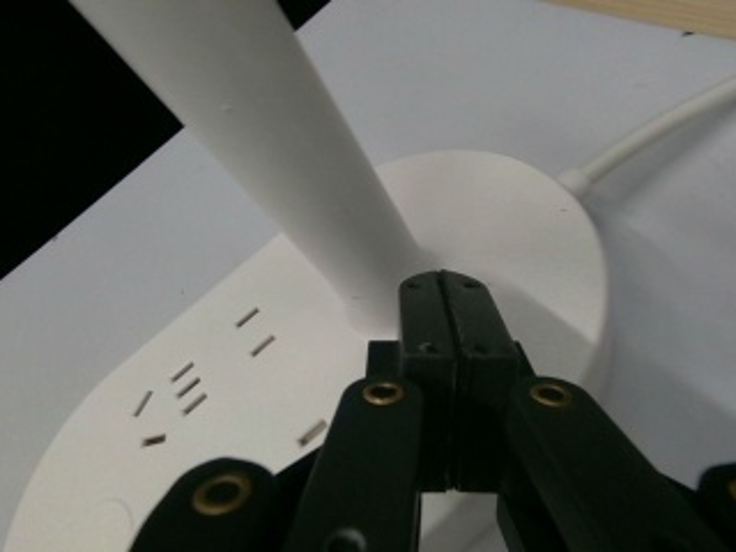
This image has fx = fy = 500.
- Please compute the straight-line distance between the point at <596, 240> and the stem at <281, 148>.
(a) 24 cm (b) 8 cm (c) 42 cm (d) 14 cm
- b
- How distant is the point at <279, 313> from the point at <235, 90>?
(a) 4 cm (b) 8 cm
- b
- Could you estimate how far the stem at <281, 148> is from the camera?
(a) 12 cm (b) 5 cm (c) 8 cm (d) 19 cm
- c
- Nearer to camera: the point at <235, 90>, or the point at <279, 313>?
(a) the point at <279, 313> (b) the point at <235, 90>
- b
- how far is it the point at <408, 502> to the point at <652, 346>
(a) 10 cm (b) 5 cm
- a
- Camera distance of the point at <596, 240>?
(a) 24 cm (b) 6 cm (c) 12 cm
- c
